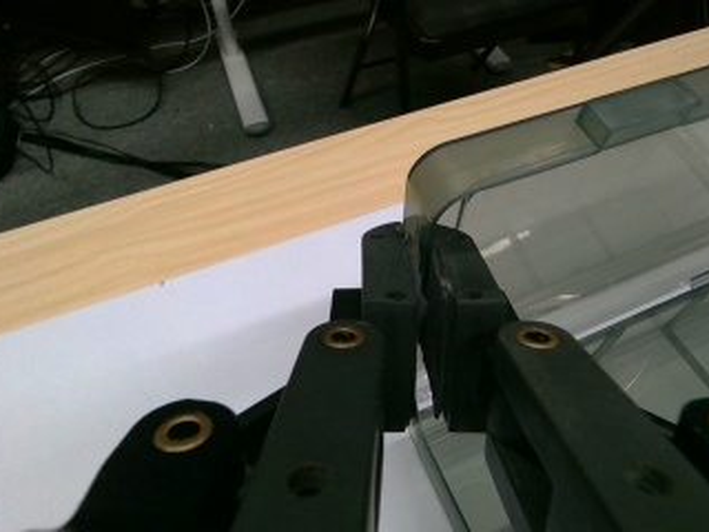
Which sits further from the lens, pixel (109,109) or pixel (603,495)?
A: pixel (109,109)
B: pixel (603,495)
A
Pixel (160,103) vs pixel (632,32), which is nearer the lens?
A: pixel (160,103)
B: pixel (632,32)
B
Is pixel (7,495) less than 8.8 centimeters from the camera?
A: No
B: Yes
A
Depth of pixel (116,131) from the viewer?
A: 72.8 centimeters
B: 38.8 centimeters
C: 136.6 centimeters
C
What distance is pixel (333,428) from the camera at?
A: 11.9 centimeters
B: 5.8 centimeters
B
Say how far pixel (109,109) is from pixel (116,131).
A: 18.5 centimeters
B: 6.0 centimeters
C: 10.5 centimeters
C
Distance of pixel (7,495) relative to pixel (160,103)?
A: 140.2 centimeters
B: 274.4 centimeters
A
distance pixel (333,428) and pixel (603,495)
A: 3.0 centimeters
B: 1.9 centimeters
A
